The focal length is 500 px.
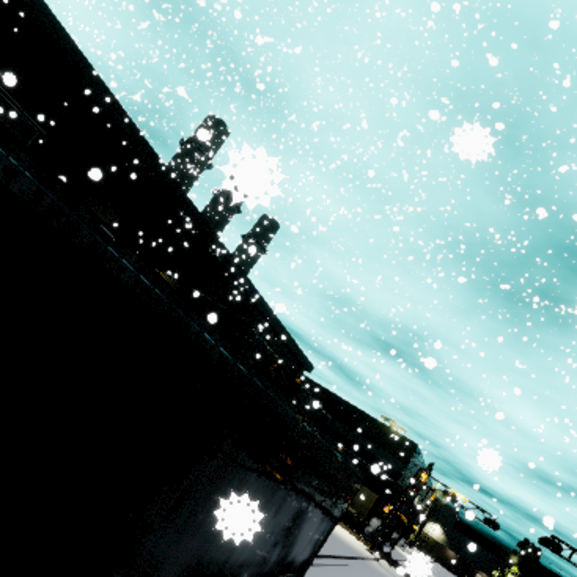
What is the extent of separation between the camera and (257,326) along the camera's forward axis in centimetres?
3826

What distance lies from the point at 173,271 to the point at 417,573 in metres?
27.6

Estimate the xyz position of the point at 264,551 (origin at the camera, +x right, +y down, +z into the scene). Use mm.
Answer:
(-433, 4549, 8264)

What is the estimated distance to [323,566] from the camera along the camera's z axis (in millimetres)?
21559

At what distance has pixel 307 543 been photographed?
10247mm

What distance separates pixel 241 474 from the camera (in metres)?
6.21

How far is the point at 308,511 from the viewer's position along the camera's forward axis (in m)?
9.33

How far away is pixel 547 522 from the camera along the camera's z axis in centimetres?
855

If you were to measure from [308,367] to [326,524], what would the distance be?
3665cm

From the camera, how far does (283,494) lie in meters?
7.80

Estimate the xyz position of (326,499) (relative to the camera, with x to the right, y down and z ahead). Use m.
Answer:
(0.73, 4.31, 9.92)

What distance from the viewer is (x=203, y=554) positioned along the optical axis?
20.7 ft

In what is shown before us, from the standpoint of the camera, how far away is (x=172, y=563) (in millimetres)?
5710

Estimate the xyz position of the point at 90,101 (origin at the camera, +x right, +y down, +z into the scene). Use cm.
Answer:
(-816, -748, 2068)
